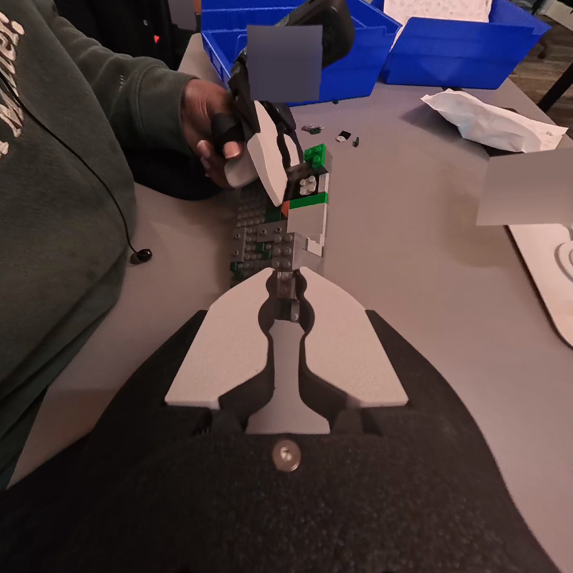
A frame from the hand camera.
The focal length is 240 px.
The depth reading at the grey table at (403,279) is 275 mm.
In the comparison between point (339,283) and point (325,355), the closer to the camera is point (325,355).
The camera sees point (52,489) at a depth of 154 mm.
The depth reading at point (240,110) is 192 mm.
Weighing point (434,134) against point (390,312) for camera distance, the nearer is point (390,312).
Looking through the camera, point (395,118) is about 449 mm away.
